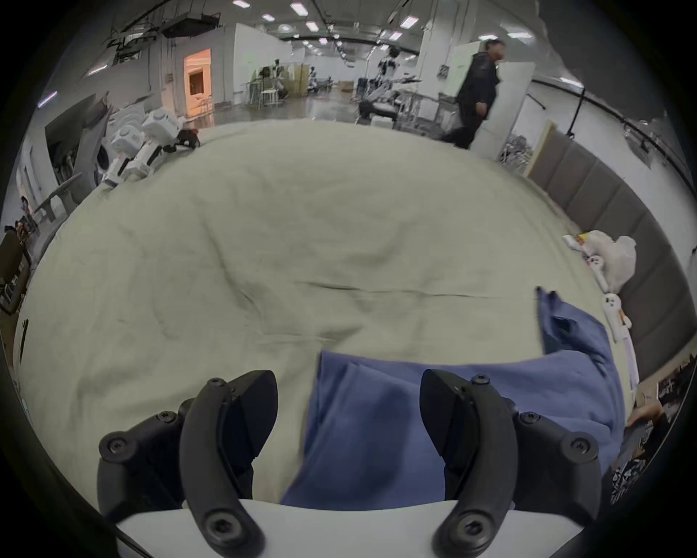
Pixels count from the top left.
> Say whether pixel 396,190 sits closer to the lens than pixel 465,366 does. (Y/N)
N.
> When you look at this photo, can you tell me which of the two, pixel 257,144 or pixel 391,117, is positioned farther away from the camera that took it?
pixel 391,117
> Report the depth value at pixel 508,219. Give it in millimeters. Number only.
339
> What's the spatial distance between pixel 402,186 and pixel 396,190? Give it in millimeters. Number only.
26
